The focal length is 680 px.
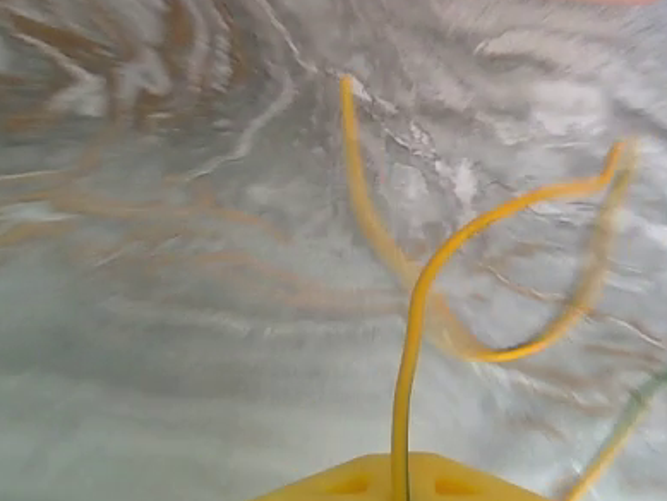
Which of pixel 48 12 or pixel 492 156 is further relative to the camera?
pixel 492 156

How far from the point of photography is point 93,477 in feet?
0.378

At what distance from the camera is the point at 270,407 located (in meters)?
0.126

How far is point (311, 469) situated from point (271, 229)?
0.046m

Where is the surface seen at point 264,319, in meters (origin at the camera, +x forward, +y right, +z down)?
(0.128, -0.013, 0.013)

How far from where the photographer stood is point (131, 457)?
0.386 feet

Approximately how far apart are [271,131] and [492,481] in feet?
0.266

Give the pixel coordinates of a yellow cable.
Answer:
[424,292]

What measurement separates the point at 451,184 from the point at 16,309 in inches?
3.44

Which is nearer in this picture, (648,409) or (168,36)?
(168,36)

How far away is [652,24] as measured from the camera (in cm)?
17.3

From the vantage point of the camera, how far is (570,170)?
0.514 ft

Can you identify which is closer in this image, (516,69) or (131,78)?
(131,78)

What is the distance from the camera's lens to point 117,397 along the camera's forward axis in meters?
0.118

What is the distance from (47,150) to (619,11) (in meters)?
0.142

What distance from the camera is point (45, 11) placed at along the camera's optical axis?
124 millimetres

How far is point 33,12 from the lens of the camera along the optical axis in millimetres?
123

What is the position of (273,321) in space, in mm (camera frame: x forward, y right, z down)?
(129, -11, 13)
